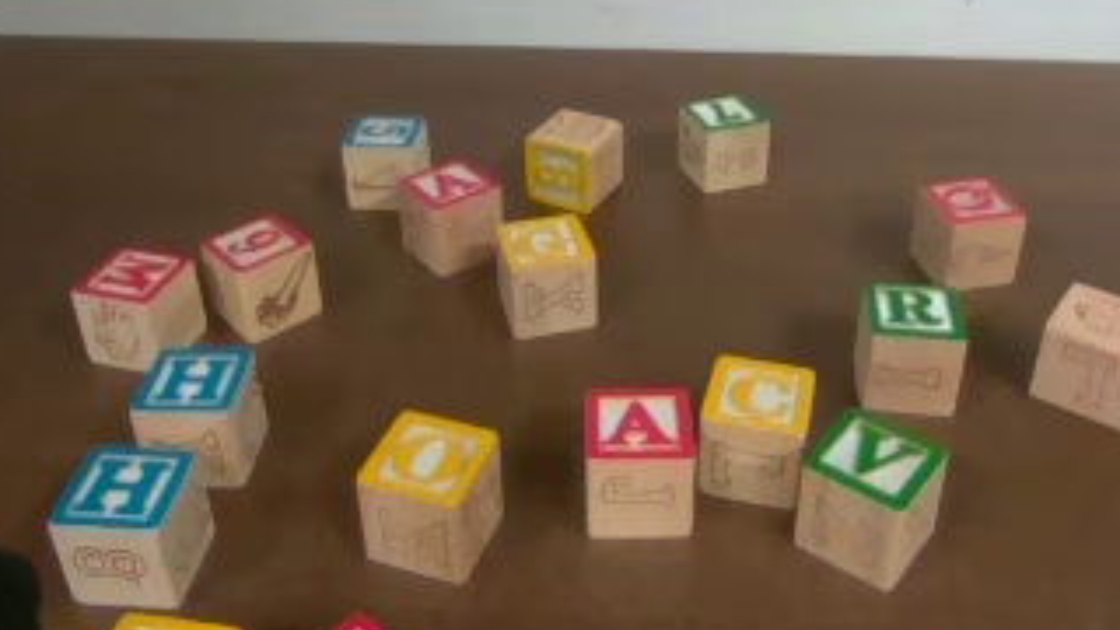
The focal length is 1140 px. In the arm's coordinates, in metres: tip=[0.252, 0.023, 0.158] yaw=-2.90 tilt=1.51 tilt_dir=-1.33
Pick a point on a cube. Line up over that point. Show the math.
Cube: pixel (127, 523)
Going straight down, the gripper lands: below the image
Gap right in the image ≈ -0.118 m
Gap up in the image ≈ 0.141 m
Image right, in the arm's axes = (cos(yaw), sin(yaw)) = (cos(-2.90), sin(-2.90)) = (-0.971, -0.239)
Image up, in the arm's axes = (-sin(yaw), cos(yaw)) = (0.239, -0.971)
Move = gap right · image right + gap up · image up = -0.118 · (-0.971, -0.239) + 0.141 · (0.239, -0.971) = (0.148, -0.109) m
Target = tip + move = (0.252, 0.023) + (0.148, -0.109) = (0.400, -0.086) m
Distance to move = √(0.148² + (-0.109)²) = 0.184 m
Lined up before the move (within 0.02 m)? 0.184 ≥ 0.02, so no
